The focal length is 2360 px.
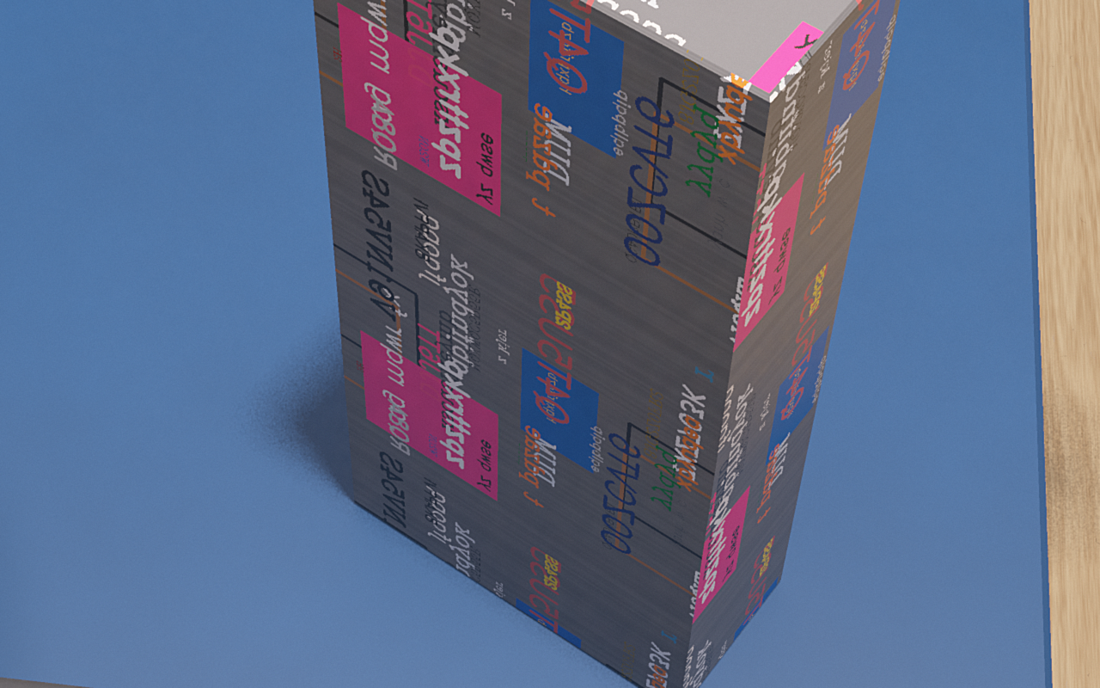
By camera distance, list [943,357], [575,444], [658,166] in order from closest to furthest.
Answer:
[658,166], [575,444], [943,357]

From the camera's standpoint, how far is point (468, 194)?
40.4 centimetres

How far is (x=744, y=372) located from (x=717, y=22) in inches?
2.99

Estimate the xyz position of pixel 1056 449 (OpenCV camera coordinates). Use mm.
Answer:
(298, 62, 1390)

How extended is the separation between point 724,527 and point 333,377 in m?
0.130

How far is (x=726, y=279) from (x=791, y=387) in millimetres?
63

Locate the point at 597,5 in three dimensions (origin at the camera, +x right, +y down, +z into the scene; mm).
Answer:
(7, -50, 347)

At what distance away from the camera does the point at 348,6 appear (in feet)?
1.268

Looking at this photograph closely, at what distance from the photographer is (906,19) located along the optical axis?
61.0cm

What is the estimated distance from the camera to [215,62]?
1.954ft

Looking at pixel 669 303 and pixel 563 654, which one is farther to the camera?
pixel 563 654

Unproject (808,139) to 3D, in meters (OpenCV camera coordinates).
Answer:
(0.040, -0.031, 0.362)

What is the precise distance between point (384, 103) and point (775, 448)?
10.4 centimetres

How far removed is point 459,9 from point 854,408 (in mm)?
201

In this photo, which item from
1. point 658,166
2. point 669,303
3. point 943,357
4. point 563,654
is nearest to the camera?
point 658,166

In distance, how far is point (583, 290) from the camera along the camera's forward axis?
1.319 feet

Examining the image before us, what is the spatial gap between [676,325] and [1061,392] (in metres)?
1.061

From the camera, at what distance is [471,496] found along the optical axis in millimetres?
483

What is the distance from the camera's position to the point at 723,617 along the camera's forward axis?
1.581 feet

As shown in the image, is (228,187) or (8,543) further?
(228,187)

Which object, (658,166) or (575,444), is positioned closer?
(658,166)

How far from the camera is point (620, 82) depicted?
1.166ft

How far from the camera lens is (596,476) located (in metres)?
0.444
